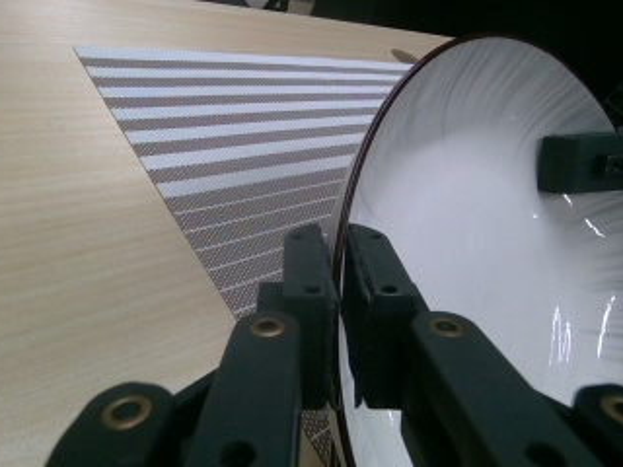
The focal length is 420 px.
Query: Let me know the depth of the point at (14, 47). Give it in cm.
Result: Roughly 25cm from the viewpoint.
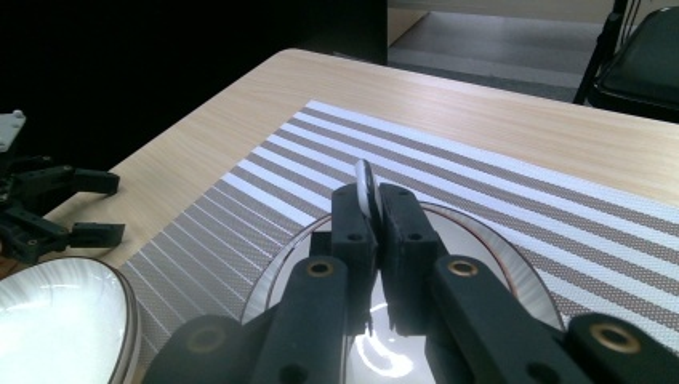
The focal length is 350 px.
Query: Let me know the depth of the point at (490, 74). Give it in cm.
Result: Roughly 150cm from the viewpoint.
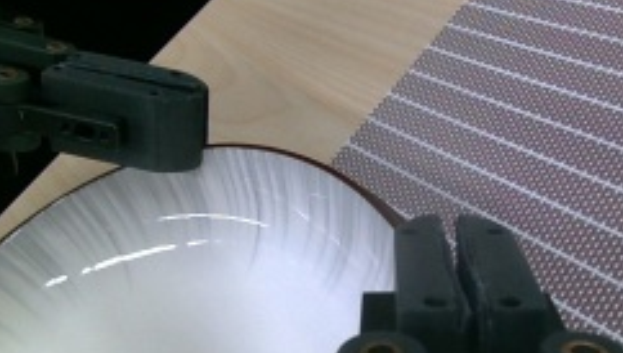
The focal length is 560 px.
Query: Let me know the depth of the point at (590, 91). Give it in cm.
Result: Roughly 17cm from the viewpoint.
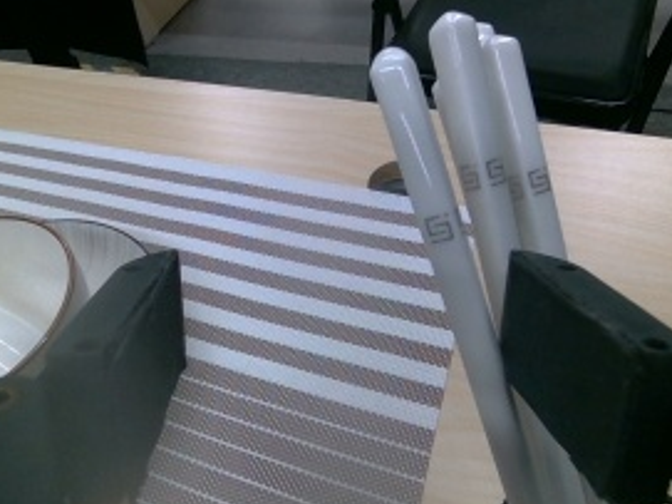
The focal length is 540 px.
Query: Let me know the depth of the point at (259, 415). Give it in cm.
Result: Roughly 27cm from the viewpoint.
